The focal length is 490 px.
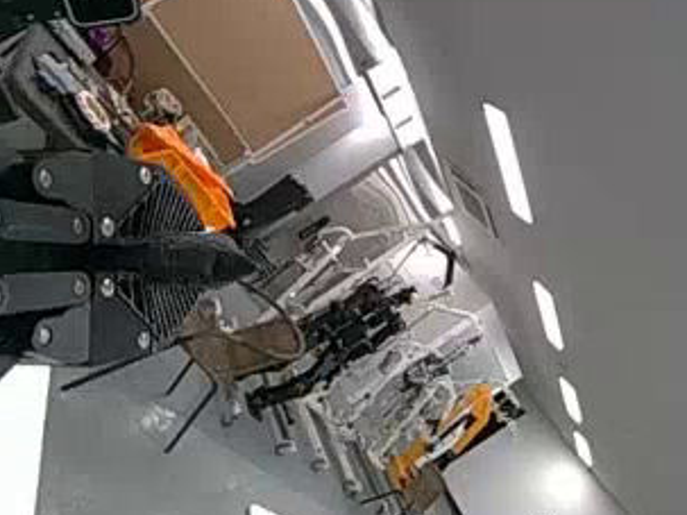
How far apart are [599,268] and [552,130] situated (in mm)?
1263

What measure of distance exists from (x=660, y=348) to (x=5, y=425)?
4.333 metres

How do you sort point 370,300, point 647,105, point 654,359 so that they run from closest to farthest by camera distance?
point 647,105, point 370,300, point 654,359

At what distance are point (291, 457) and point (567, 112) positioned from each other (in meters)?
3.005

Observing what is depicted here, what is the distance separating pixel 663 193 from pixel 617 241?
0.782 m

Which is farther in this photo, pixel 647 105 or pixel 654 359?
pixel 654 359

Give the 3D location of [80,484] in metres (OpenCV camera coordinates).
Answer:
(-0.906, 0.783, 1.719)

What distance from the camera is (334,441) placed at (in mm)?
4550

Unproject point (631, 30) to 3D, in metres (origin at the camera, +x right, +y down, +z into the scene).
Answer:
(1.359, -1.072, 2.255)

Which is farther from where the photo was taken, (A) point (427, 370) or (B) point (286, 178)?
(B) point (286, 178)

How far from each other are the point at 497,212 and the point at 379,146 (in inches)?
59.33

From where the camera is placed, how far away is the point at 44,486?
1591 millimetres

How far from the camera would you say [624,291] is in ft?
12.313

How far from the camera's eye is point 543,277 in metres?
5.152

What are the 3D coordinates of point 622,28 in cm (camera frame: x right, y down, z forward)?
(134.1, -110.4, 230.0)

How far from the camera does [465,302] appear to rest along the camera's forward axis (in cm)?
700.7

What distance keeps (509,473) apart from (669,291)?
19.353 ft

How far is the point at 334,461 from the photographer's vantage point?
14.114 ft

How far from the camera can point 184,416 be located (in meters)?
2.574

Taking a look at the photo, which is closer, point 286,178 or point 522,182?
point 522,182

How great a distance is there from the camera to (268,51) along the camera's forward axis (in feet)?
11.697

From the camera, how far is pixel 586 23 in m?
2.504

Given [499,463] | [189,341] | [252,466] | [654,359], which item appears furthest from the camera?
[499,463]
